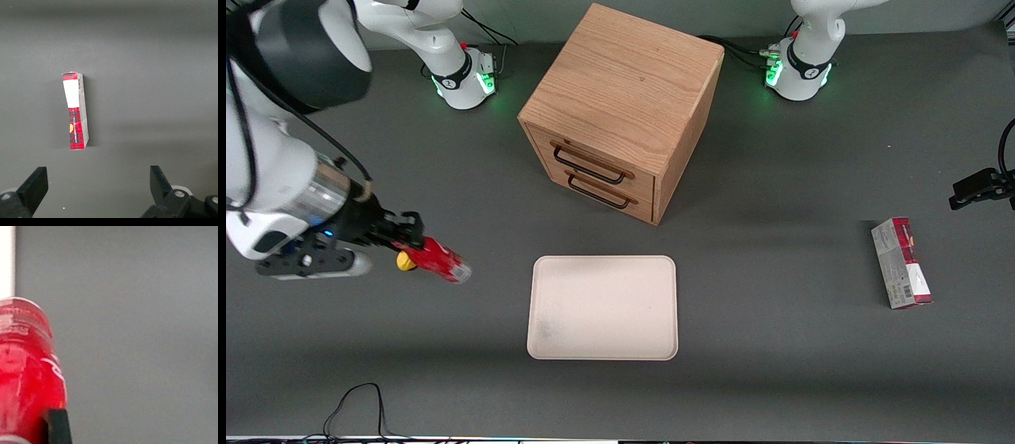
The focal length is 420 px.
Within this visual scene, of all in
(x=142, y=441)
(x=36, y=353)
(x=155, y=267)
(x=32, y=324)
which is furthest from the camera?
(x=142, y=441)

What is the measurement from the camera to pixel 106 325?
592 millimetres

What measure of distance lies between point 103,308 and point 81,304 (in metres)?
0.030

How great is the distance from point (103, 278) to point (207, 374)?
0.634 feet

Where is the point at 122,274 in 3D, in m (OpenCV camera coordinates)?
(0.017, -0.082, 0.582)

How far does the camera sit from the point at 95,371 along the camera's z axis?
0.602 metres

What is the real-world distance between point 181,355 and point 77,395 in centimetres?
15.2

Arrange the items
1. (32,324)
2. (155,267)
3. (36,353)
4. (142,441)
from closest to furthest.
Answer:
(36,353) → (32,324) → (155,267) → (142,441)

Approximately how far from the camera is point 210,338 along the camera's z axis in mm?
610

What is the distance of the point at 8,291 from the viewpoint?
568 millimetres

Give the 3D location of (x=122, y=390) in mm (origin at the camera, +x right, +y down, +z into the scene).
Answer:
(16, 76, 610)

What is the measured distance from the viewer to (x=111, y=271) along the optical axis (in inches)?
22.82

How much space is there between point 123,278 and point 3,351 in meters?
0.433

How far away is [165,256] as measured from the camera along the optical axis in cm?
58.4

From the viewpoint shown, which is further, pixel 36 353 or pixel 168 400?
pixel 168 400

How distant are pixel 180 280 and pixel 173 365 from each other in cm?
11.7

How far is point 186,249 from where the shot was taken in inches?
23.03

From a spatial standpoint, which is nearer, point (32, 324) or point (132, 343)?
point (32, 324)

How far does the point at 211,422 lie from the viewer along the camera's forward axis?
631mm

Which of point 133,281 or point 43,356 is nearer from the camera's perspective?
point 43,356

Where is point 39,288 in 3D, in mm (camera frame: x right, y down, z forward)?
(-94, -63, 573)

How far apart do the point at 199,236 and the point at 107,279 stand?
13.4cm

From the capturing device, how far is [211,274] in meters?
0.594
